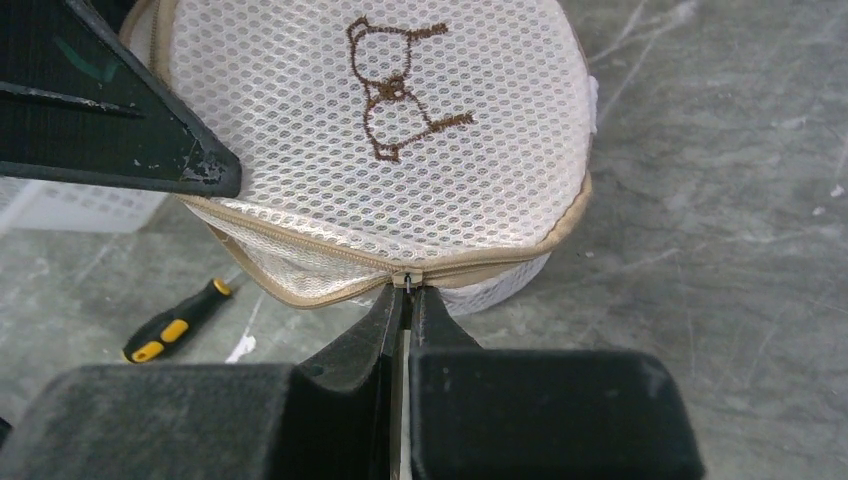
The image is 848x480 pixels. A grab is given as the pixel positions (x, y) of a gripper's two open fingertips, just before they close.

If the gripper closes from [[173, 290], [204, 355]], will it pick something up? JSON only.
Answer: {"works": true}

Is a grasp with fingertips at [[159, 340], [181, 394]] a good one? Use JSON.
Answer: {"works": false, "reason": "finger_hits_object"}

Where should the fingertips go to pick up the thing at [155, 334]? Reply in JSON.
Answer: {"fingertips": [[177, 298], [198, 348]]}

